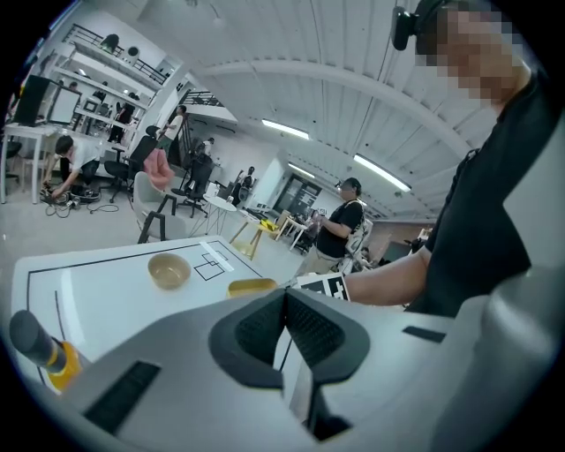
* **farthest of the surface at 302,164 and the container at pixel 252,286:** surface at 302,164
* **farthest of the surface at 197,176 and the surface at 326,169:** surface at 326,169
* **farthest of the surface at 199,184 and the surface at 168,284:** surface at 199,184
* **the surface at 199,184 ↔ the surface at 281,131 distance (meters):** 2.80
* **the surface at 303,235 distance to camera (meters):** 4.06
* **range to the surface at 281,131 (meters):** 3.45
